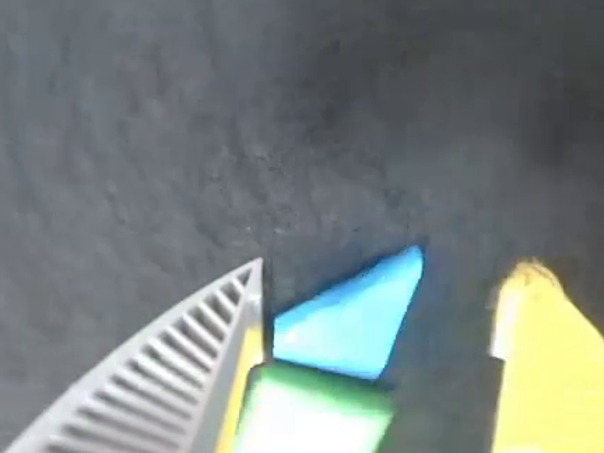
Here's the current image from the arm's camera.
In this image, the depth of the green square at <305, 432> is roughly 154 mm.
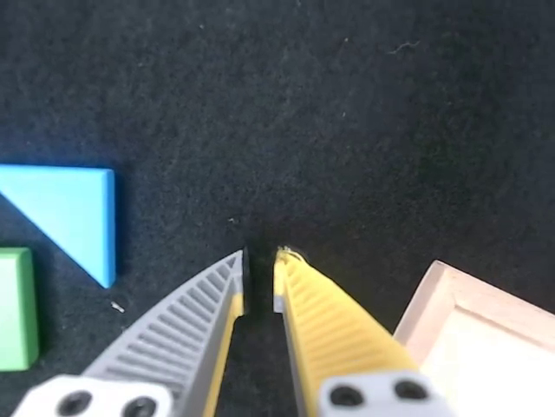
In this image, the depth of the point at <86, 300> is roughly 123 mm.
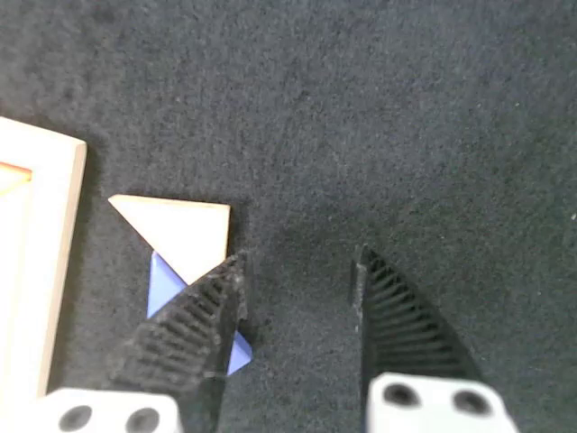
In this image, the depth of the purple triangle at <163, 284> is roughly 129 mm.
